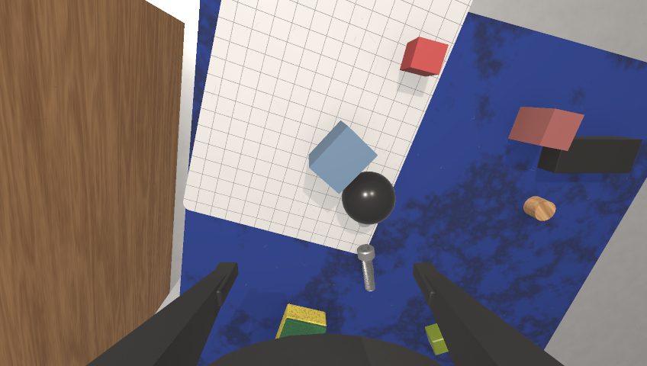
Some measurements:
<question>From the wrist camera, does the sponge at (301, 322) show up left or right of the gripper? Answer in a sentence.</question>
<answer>Horizontally, the sponge at (301, 322) is offset from the gripper to the left.</answer>
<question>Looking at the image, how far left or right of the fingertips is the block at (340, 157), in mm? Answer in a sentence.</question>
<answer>The off-center distance of the block at (340, 157) from the gripper centerline is 16 mm right.</answer>
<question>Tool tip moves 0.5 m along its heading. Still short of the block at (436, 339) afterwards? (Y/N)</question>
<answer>N</answer>
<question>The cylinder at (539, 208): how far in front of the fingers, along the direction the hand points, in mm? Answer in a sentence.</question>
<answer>Depth-wise, along the approach, the cylinder at (539, 208) lies in front of the fingers by 225 mm.</answer>
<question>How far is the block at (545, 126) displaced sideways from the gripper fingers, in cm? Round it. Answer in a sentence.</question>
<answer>For the fingers to line up with the block at (545, 126), the hand should shift 25 cm right.</answer>
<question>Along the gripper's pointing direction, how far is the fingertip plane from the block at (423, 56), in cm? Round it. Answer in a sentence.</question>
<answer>The forward distance from the fingertips along the gripper's axis to the block at (423, 56) is 19 cm.</answer>
